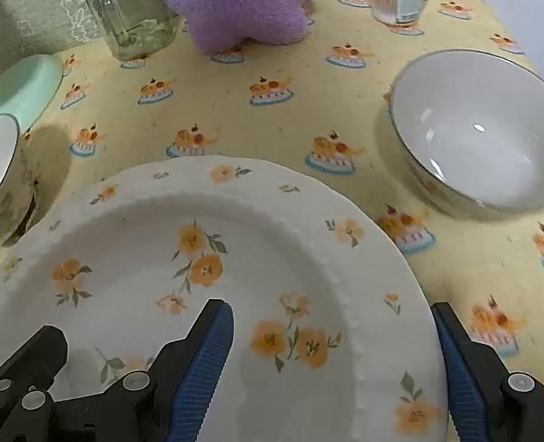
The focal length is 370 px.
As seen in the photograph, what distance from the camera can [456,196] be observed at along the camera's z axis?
0.167 meters

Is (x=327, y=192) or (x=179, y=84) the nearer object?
(x=327, y=192)

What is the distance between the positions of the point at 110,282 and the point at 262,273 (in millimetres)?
78

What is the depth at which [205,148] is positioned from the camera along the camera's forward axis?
290 millimetres

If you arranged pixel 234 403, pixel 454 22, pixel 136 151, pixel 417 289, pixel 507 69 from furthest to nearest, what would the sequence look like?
pixel 454 22, pixel 136 151, pixel 507 69, pixel 234 403, pixel 417 289

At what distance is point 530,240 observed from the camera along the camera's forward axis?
0.211 m

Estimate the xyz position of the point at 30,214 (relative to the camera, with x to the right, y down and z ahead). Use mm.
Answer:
(-221, -4, 286)

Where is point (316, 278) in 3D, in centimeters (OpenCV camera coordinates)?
(1.4, 1.9, 12.2)

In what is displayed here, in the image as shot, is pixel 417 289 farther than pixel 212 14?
No

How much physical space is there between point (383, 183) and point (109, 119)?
0.261 meters

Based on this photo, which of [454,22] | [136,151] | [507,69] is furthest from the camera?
[454,22]

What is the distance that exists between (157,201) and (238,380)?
3.26 inches

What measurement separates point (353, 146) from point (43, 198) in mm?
279

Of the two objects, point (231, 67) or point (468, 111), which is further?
point (231, 67)

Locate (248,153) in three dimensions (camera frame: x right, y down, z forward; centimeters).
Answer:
(-1.8, -5.1, 28.0)

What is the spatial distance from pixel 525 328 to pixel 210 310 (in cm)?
19.5

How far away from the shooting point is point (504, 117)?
21.1 centimetres

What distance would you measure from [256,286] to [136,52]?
13.10 inches

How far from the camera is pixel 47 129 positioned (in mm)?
345

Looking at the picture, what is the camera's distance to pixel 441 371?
0.293ft

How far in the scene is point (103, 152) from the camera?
0.310 meters

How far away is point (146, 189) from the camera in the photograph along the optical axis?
0.163m

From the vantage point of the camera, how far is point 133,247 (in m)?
0.166
